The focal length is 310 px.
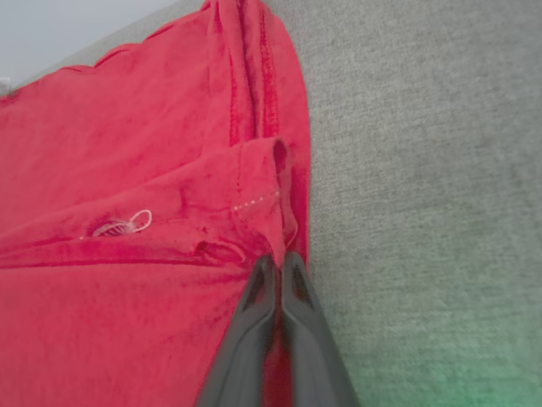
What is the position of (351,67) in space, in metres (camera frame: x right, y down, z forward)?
(0.033, -0.056, 0.127)

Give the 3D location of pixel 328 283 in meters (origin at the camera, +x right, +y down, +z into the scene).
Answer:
(0.018, 0.025, 0.094)

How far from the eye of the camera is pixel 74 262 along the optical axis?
0.125 m

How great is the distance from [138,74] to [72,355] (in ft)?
0.465

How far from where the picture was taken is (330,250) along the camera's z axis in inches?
3.88

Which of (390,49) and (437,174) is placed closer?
(437,174)

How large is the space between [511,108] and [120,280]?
0.147 m

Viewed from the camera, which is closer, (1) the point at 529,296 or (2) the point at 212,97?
(1) the point at 529,296

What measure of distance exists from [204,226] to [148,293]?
31mm

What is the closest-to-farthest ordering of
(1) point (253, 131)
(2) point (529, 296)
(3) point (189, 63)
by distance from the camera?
(2) point (529, 296) → (1) point (253, 131) → (3) point (189, 63)

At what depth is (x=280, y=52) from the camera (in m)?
0.141

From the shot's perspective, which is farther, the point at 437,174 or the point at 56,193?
the point at 56,193

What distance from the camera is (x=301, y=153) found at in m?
0.116

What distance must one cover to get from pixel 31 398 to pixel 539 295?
167 millimetres

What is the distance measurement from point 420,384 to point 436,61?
0.110 m

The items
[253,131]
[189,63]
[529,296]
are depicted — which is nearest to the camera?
[529,296]

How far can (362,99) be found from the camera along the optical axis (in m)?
0.118

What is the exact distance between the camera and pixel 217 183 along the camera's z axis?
0.107 m

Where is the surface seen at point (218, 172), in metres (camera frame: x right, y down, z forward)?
(-0.018, -0.011, 0.107)

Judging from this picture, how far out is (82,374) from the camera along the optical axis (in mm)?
103

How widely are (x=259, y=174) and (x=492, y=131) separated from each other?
0.076 meters

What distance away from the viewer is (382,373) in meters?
0.081

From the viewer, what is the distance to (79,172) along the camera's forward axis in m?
0.149
